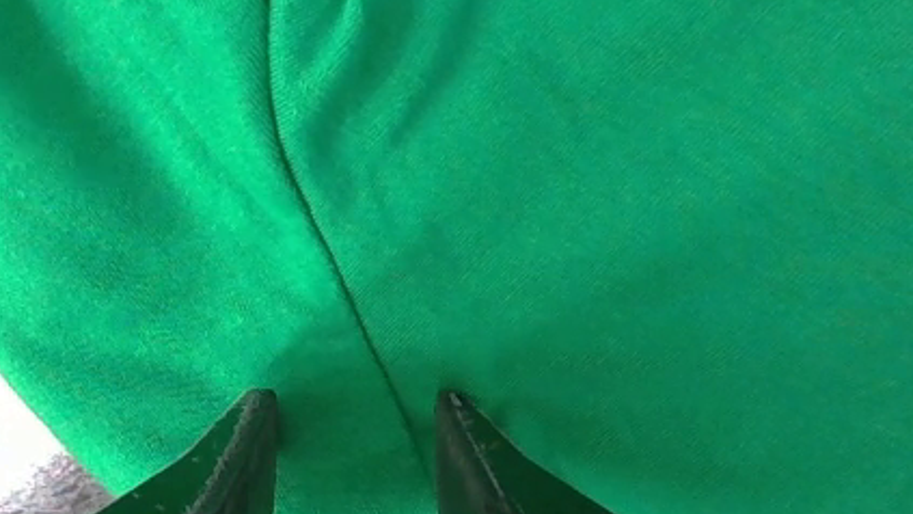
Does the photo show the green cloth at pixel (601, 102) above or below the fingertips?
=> above
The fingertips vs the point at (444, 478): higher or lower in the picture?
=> higher
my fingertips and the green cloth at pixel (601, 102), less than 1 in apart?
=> no
